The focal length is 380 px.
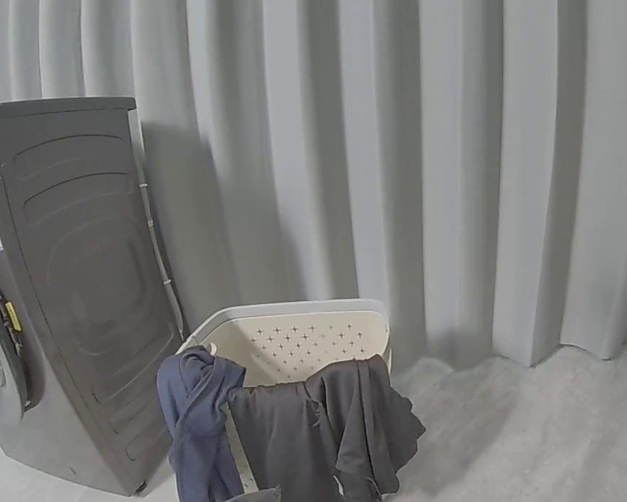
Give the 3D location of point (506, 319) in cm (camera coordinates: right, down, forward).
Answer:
(54.0, 19.1, 95.9)

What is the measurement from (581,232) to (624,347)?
1.518ft

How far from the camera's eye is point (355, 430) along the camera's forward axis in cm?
51.8

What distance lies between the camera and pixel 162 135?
3.443 ft

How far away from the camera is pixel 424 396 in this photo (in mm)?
940

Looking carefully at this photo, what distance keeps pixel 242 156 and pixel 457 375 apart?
0.85 m

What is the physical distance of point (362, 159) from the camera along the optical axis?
3.073ft

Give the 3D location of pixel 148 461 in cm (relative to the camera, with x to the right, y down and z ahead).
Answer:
(-43.6, 48.6, 84.8)

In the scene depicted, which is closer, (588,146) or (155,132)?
(588,146)

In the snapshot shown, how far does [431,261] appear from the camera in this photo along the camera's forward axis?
989 mm

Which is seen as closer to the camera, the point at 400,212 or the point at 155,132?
the point at 400,212

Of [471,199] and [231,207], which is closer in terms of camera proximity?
[471,199]

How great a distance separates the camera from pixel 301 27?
852 mm

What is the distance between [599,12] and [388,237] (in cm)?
79.7

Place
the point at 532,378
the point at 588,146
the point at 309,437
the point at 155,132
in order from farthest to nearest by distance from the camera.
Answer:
the point at 155,132 → the point at 532,378 → the point at 588,146 → the point at 309,437

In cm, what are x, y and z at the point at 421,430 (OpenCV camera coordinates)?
(17.1, 30.6, 57.4)

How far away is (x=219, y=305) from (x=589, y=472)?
3.652 feet

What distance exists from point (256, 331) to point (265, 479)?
1.100 ft

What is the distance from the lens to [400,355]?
3.396 feet

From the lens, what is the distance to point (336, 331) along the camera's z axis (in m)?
0.80

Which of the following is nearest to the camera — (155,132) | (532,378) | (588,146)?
(588,146)

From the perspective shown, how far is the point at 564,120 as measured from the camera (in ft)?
2.46

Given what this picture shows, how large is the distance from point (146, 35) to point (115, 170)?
1.311 ft
